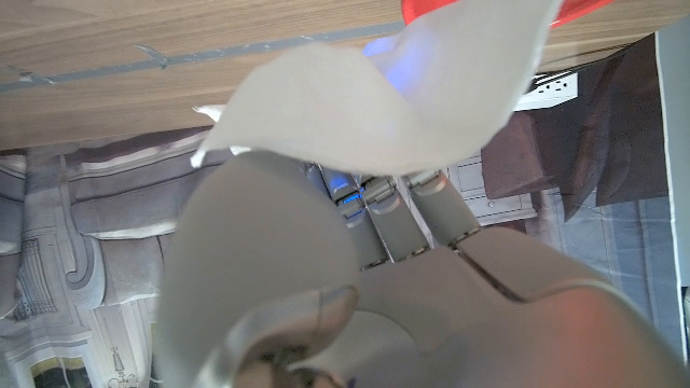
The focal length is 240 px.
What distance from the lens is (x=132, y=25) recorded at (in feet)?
0.757

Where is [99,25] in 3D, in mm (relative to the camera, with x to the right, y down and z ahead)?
(-228, -153, 227)

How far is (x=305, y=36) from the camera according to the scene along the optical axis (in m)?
0.272

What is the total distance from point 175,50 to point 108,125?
14.59 inches

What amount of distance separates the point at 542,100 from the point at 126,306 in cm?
109.7

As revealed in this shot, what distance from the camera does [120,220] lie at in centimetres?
62.0

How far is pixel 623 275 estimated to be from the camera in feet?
1.816

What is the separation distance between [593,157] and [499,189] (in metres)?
0.214

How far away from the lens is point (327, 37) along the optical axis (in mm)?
277

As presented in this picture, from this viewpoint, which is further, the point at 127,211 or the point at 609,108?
the point at 127,211

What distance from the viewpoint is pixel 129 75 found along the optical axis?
31.6cm

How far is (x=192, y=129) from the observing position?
572mm

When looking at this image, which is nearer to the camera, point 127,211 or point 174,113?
point 174,113

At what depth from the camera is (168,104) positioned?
1.370ft

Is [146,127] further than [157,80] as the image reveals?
Yes

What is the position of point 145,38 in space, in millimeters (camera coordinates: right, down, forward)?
(-204, -156, 249)

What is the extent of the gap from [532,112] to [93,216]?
1.102 m
